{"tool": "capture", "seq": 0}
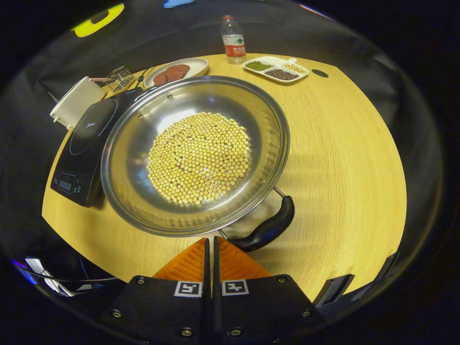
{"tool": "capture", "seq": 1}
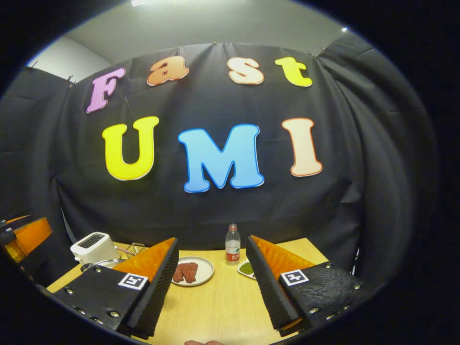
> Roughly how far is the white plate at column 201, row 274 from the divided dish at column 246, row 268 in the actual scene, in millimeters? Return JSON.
{"result_mm": 181}
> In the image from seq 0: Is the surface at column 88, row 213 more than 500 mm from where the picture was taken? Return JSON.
{"result": false}
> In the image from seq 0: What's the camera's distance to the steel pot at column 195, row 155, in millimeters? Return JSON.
{"result_mm": 220}
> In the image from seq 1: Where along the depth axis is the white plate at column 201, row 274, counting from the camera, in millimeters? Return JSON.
{"result_mm": 472}
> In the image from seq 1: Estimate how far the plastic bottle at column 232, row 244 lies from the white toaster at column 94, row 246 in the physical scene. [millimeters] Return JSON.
{"result_mm": 542}
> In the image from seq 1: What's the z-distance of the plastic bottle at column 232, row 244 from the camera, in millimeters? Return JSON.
{"result_mm": 529}
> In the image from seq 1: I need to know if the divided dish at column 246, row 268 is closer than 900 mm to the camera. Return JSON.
{"result": true}
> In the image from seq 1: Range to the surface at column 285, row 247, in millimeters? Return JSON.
{"result_mm": 625}
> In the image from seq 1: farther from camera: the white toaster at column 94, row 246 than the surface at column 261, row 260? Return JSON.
{"result": true}
